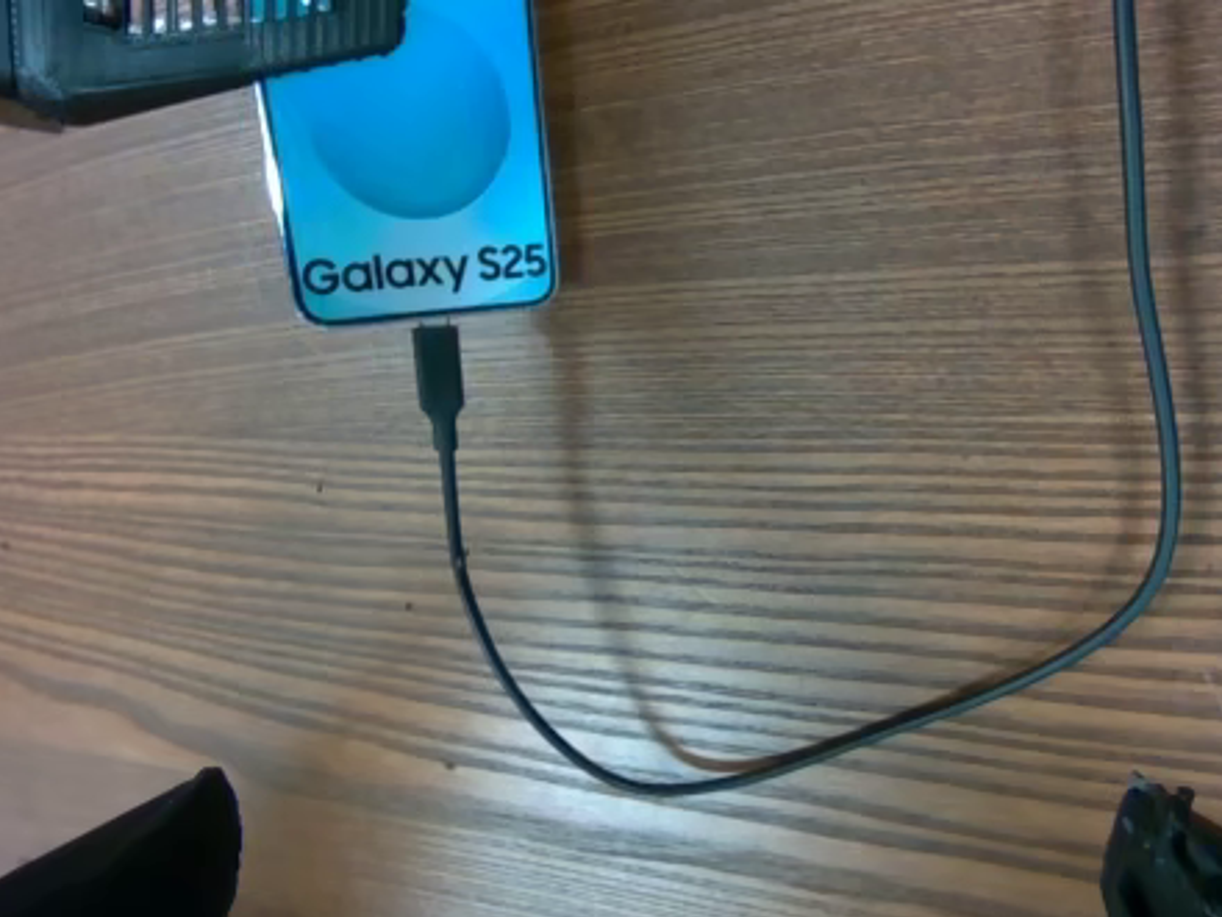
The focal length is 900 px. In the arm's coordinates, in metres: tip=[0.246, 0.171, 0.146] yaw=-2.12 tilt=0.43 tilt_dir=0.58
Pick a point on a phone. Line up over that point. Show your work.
Phone: pixel (409, 129)
Going straight down, the gripper lands at: (906, 492)
Offset right in the picture ≈ -0.128 m
Offset up in the picture ≈ 0.092 m
Picture right, in the arm's axes = (cos(yaw), sin(yaw)) = (cos(-2.12), sin(-2.12)) = (-0.522, -0.853)
Picture up, in the arm's axes = (-sin(yaw), cos(yaw)) = (0.853, -0.522)
Move = offset right * picture right + offset up * picture up = -0.128 * (-0.522, -0.853) + 0.092 * (0.853, -0.522) = (0.145, 0.061) m
Target = tip + move = (0.246, 0.171) + (0.145, 0.061) = (0.391, 0.232) m
Distance to move = sqrt(0.145^2 + 0.061^2) = 0.157 m
Lined up before the move (within 0.02 m)? 0.157 >= 0.02, so no
